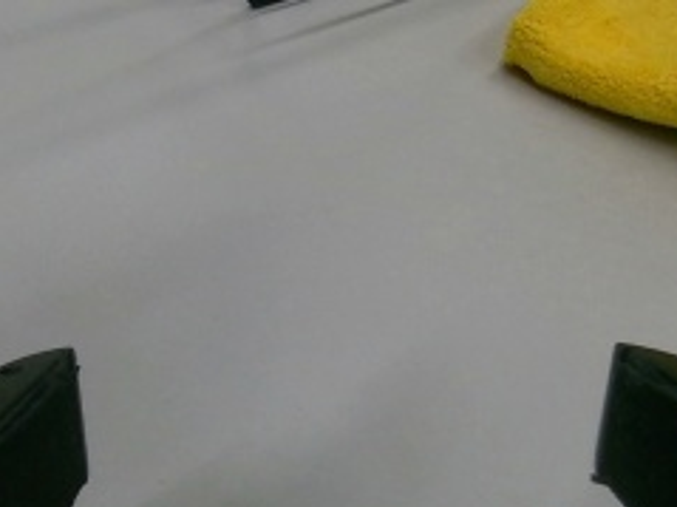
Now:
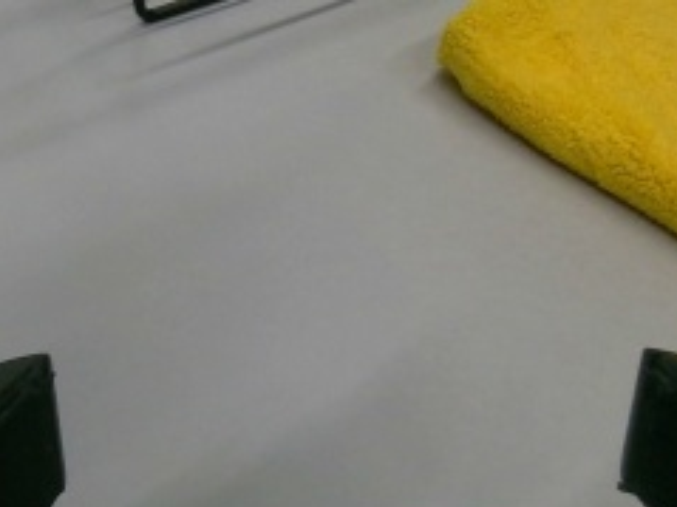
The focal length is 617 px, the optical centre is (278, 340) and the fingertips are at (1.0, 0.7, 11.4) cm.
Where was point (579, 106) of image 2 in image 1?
[652, 66]
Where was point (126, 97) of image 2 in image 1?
[237, 72]
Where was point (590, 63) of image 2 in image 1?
[642, 40]
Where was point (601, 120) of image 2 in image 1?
out of view
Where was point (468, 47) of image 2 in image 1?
[537, 39]
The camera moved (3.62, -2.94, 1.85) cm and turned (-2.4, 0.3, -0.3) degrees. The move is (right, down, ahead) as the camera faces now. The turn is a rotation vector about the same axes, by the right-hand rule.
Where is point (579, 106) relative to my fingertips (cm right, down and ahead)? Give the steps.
Match in image 1: (652, 66)
Lens distortion: small
Without the rotation = (652, 66) rotated by (2.4, -0.3, 0.3) degrees = (656, 37)
Shift in x = 656 - 579 = 77 px
Pixels from centre = 656 - 278 = 378 px
Depth = (focal length · move right - pixels from centre · move ahead) / shift = (617 · 3.62 - 378 · 1.85) / 77 = (2233.54 - 699.3) / 77 = 1534.24 / 77 = 19.9 cm
Right of the camera = (x - centre x) · depth / focal length = (579 - 278) · 19.9 / 617 = 9.7 cm
Down from the camera = (y - centre y) · depth / focal length = (106 - 340) · 19.9 / 617 = -7.5 cm
From the fingertips = (right, down, depth) - fingertips = (9.7, -7.5, 19.9) - (1.0, 0.7, 11.4) = (8.7, -8.2, 8.5) cm
Between the fingers? no
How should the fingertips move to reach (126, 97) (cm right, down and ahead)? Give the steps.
Match in image 1: (237, 72)
Lens distortion: small
Without the rotation = (237, 72) rotated by (2.4, -0.3, 0.3) degrees = (234, 40)
Shift in x = 234 - 126 = 108 px
Pixels from centre = 234 - 278 = -44 px
Depth = (focal length · move right - pixels from centre · move ahead) / shift = (617 · 3.62 - (-44) · 1.85) / 108 = (2233.54 - (-81.4)) / 108 = 2314.94 / 108 = 21.4 cm
Right of the camera = (x - centre x) · depth / focal length = (126 - 278) · 21.4 / 617 = -5.3 cm
Down from the camera = (y - centre y) · depth / focal length = (97 - 340) · 21.4 / 617 = -8.4 cm
From the fingertips = (right, down, depth) - fingertips = (-5.3, -8.4, 21.4) - (1.0, 0.7, 11.4) = (-6.3, -9.1, 10.0) cm
Between the fingers? no
